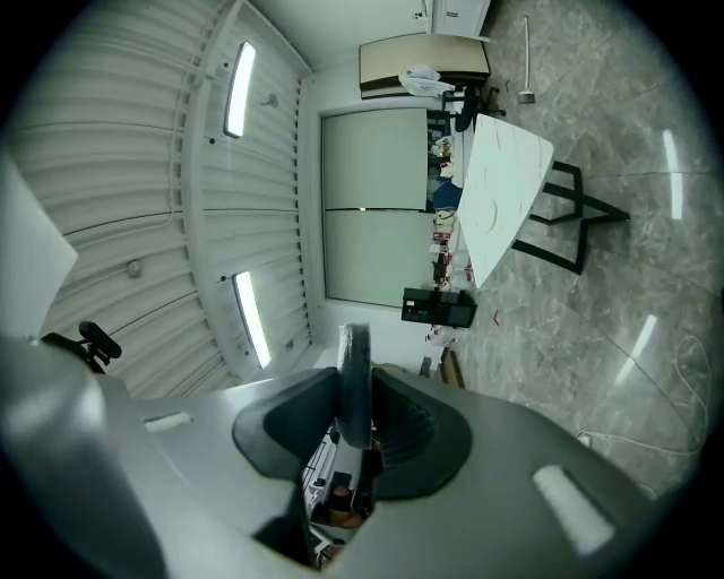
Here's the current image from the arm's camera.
Q: Checking: how far is the surface at x=205, y=322 from the surface at x=345, y=319? Round it.
A: About 2.6 metres, straight-line.
Q: which is deeper the surface at x=434, y=314 or the surface at x=249, y=253
A: My answer is the surface at x=434, y=314.
Q: How much further from the lens than the surface at x=499, y=394 is the surface at x=345, y=319? Round it.
A: The surface at x=345, y=319 is farther by 2.3 metres.
Q: Camera distance of the surface at x=205, y=322? Round it.
A: Close to 1.4 metres.
Q: Do you think the surface at x=373, y=136 or the surface at x=319, y=313 is closer to the camera?
A: I'd say the surface at x=373, y=136.
Q: Estimate the real-world distance between the surface at x=249, y=253 and the surface at x=499, y=394. Round it.
A: Somewhere around 3.4 metres.
